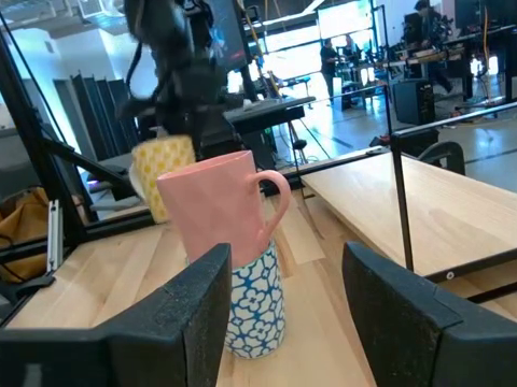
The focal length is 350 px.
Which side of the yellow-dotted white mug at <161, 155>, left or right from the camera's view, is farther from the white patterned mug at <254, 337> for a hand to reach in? Left
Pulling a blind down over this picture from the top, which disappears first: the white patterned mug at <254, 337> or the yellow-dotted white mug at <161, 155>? The yellow-dotted white mug
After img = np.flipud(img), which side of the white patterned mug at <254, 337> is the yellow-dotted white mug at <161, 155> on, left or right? Left
